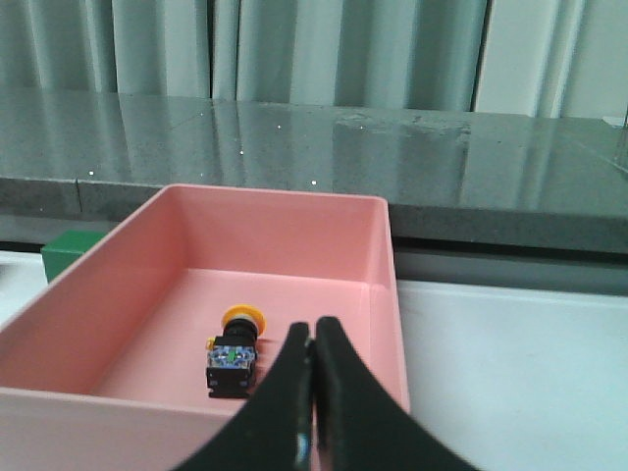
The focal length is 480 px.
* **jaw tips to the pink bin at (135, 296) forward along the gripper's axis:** 29.8 cm
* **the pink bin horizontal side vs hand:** Left
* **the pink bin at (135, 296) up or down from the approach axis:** Down
